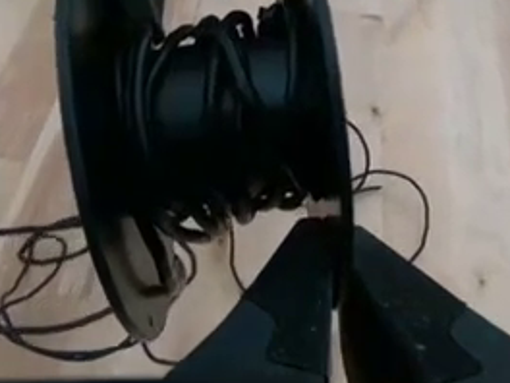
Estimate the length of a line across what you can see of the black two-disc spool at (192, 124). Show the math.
Physical size: about 4.3 cm
Opposite edges: (67, 144), (340, 101)
Apparent size = sqrt((340 - 67)^2 + (144 - 101)^2) = 276 px
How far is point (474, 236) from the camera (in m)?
0.376
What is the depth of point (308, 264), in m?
0.085
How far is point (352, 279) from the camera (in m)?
0.086
